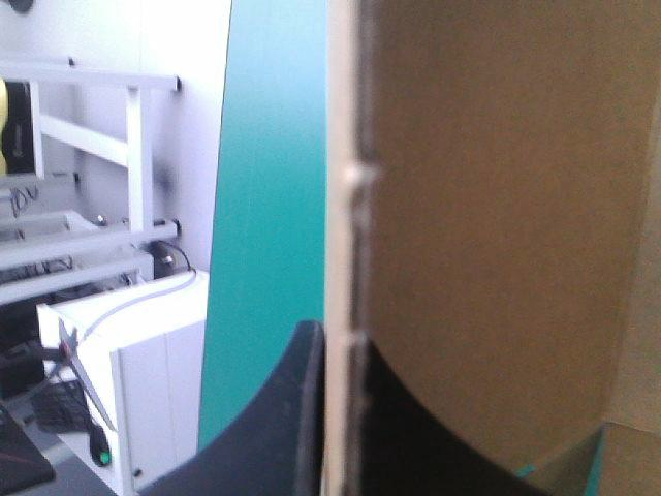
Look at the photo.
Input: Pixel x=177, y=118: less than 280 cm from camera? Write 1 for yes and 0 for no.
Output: 1
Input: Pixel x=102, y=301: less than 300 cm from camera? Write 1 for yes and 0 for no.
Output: 1
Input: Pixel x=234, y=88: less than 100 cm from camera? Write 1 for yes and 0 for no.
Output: 1
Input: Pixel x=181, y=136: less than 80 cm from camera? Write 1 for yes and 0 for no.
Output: 0
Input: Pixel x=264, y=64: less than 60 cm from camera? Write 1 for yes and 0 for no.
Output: 1
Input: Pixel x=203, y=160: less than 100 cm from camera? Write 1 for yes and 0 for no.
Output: 0
